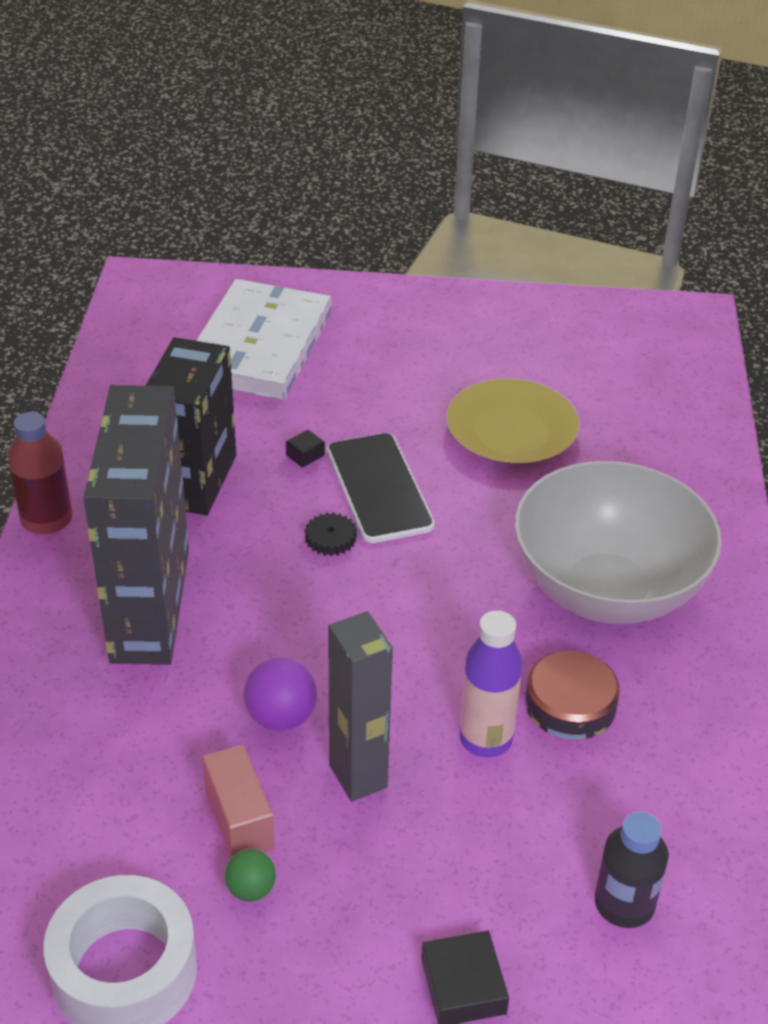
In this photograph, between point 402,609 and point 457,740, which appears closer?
point 457,740

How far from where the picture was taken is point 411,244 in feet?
11.333

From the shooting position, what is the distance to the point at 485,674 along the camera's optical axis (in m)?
1.284

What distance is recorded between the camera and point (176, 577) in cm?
144.8

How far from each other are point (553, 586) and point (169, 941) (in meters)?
0.492

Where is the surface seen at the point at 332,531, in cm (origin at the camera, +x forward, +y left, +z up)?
(155.9, 5.3, -2.0)

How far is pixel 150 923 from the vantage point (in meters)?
1.207

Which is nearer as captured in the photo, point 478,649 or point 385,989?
point 385,989

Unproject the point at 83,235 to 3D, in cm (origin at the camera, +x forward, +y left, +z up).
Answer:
(345.4, 69.0, 63.5)

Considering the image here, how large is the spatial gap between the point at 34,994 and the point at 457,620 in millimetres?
533

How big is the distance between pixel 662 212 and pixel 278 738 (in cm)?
251.1

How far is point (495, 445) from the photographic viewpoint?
5.477 feet

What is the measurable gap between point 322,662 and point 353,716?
7.98 inches

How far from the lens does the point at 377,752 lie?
1286 millimetres

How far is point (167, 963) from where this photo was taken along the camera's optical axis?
114.6 cm

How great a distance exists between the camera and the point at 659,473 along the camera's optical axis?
1.528m

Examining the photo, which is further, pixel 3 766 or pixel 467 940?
pixel 3 766
